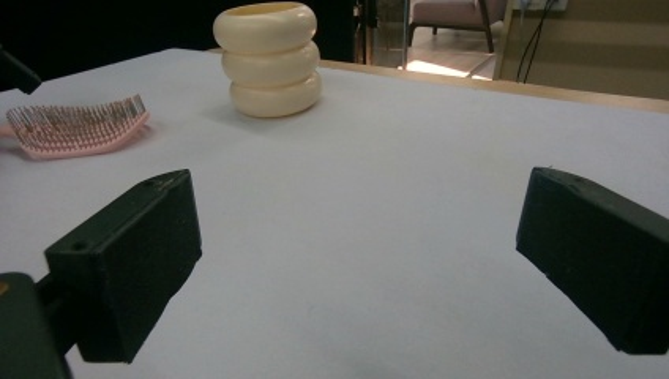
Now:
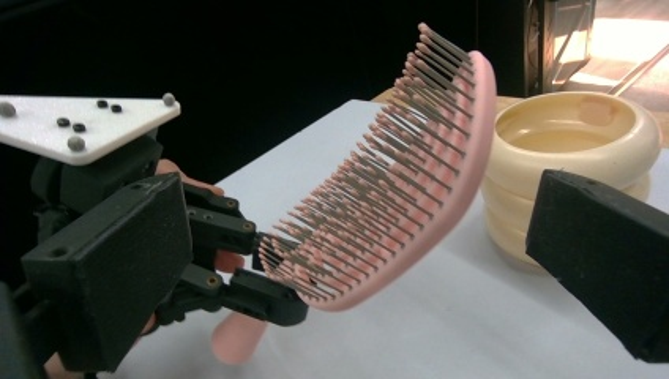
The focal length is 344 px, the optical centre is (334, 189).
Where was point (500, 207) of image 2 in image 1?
[235, 68]
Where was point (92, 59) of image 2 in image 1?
out of view
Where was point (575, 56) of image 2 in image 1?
hidden
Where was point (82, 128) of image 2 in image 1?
out of view
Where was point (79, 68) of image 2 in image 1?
out of view
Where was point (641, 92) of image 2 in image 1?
hidden
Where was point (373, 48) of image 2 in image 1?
hidden
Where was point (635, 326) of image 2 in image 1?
on the gripper
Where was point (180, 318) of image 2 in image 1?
out of view
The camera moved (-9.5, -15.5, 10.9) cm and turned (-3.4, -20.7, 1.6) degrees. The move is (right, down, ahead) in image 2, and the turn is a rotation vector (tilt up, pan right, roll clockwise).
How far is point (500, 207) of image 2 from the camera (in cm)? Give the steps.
Match in image 1: (235, 68)
Lens distortion: small
Without the rotation = (235, 68) rotated by (3.4, 20.7, -1.6) degrees = (358, 51)
Parallax in y = 51 - 207 = -156 px
Pixels from centre = 51 - 189 = -138 px
Depth = (focal length × move down - pixels from centre × move ahead) / parallax = (344 × (-15.5) - (-138) × 10.9) / (-156) = (-5332 - (-1504.2)) / (-156) = -3827.8 / (-156) = 24.5 cm
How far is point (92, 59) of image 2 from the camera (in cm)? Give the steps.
Match in image 1: out of view, so can't triangulate
Estimated depth ≈ 91.8 cm
